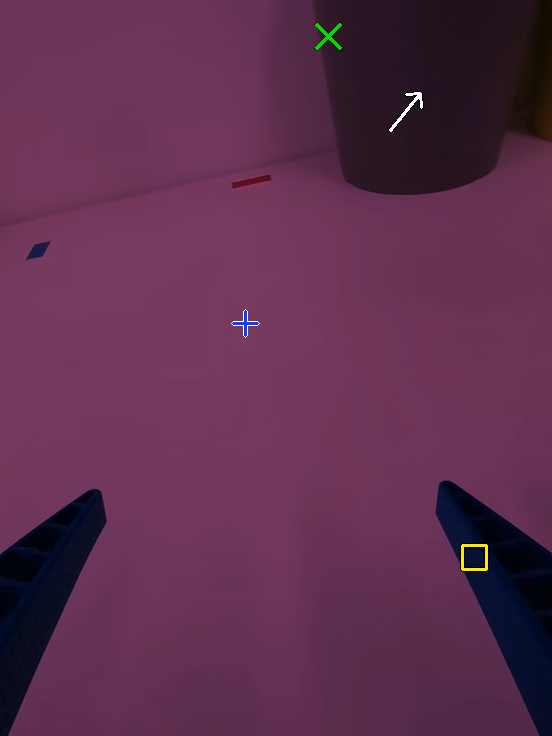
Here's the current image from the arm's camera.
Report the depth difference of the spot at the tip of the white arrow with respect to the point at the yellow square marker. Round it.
By about 10 in.
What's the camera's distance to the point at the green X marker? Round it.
Estimated at 15 in.
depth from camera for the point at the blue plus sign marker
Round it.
That's 12 in.
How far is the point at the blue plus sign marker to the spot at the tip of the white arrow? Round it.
Around 9 in.
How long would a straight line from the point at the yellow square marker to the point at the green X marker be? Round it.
I get 17 in.
